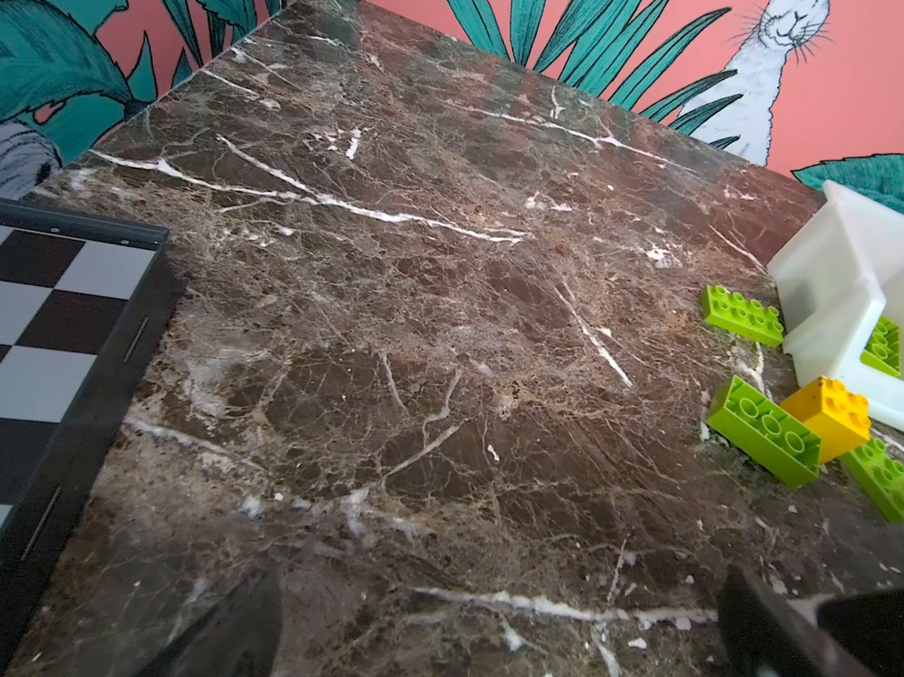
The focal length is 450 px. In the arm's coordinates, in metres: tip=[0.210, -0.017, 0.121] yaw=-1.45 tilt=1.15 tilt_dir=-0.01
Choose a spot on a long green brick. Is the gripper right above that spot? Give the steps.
Long green brick: at (745, 418)
Where the gripper would land: (408, 653)
Offset right in the picture ≈ 0.193 m
Offset up in the picture ≈ 0.116 m
Picture right, in the arm's axes = (cos(yaw), sin(yaw)) = (cos(-1.45), sin(-1.45)) = (0.121, -0.993)
Picture up, in the arm's axes = (-sin(yaw), cos(yaw)) = (0.993, 0.121)
Move = offset right × picture right + offset up × picture up = 0.193 × (0.121, -0.993) + 0.116 × (0.993, 0.121) = (0.139, -0.178) m
Goal = tip + move = (0.210, -0.017) + (0.139, -0.178) = (0.349, -0.195) m
Distance to move = √(0.139² + (-0.178)²) = 0.226 m
Lined up (within 0.02 m)? 0.226 ≥ 0.02, so no
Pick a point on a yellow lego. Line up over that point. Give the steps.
Yellow lego: at (829, 409)
Where the gripper would land: (408, 653)
Offset right in the picture ≈ 0.240 m
Offset up in the picture ≈ 0.118 m
Picture right, in the arm's axes = (cos(yaw), sin(yaw)) = (cos(-1.45), sin(-1.45)) = (0.121, -0.993)
Picture up, in the arm's axes = (-sin(yaw), cos(yaw)) = (0.993, 0.121)
Move = offset right × picture right + offset up × picture up = 0.240 × (0.121, -0.993) + 0.118 × (0.993, 0.121) = (0.146, -0.224) m
Goal = tip + move = (0.210, -0.017) + (0.146, -0.224) = (0.356, -0.241) m
Distance to move = √(0.146² + (-0.224)²) = 0.267 m
Already lined up (within 0.02 m)? 0.267 ≥ 0.02, so no
